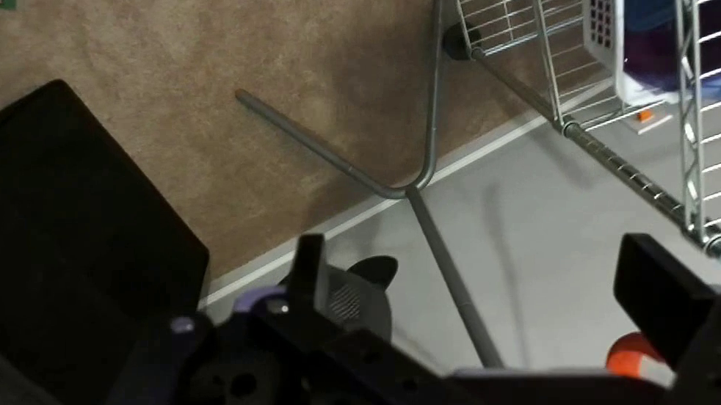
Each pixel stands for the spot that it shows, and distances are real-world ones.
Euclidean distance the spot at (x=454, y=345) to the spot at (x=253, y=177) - 73.5 centimeters
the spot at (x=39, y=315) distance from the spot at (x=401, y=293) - 67.2 centimeters
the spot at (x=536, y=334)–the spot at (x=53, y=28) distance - 121.4 centimeters
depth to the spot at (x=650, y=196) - 57.1 centimeters
